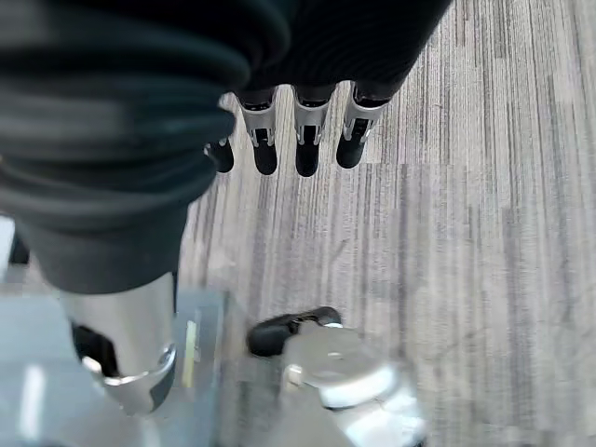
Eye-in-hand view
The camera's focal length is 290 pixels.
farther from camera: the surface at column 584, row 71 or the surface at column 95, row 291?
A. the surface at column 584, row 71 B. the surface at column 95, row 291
A.
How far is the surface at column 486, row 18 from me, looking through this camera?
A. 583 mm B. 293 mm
A.
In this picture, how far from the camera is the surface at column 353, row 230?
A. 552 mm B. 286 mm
A.
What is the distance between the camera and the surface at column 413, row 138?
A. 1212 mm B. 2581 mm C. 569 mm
C.
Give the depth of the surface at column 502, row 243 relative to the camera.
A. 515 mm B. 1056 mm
A.
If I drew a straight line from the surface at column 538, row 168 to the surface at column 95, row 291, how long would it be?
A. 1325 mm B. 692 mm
B.
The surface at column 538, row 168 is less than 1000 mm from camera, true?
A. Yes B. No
A.
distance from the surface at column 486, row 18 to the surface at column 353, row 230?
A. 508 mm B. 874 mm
A.
